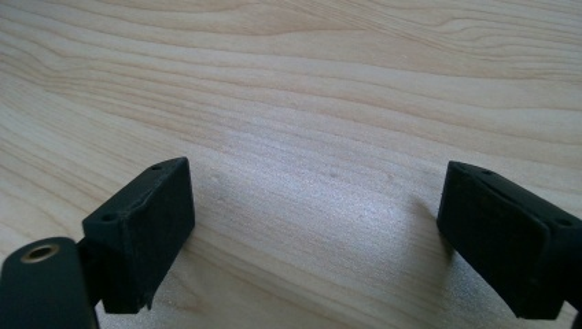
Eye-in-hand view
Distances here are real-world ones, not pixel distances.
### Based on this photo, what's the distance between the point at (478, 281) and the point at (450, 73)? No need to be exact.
9 cm.

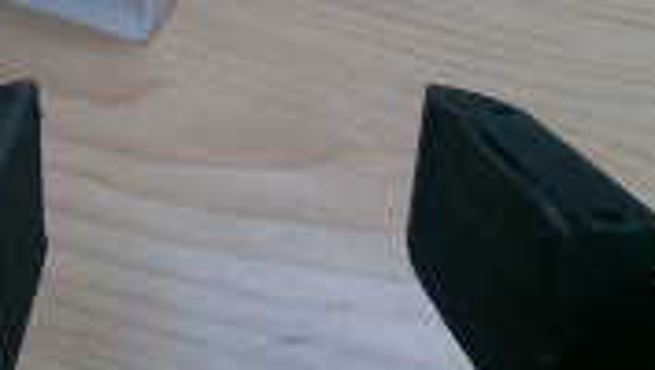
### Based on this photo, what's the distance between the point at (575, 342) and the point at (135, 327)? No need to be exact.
11 cm.

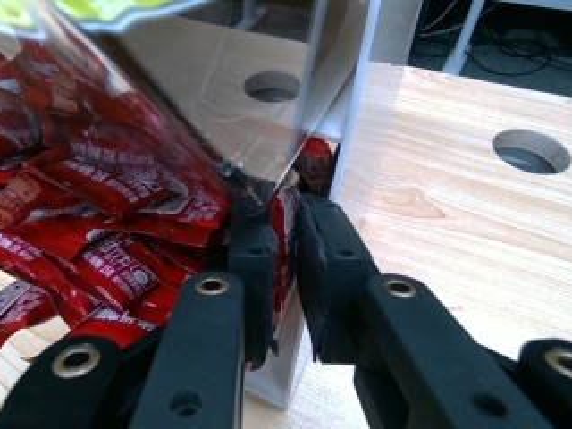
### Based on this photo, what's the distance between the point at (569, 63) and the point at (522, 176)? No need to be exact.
175 cm.

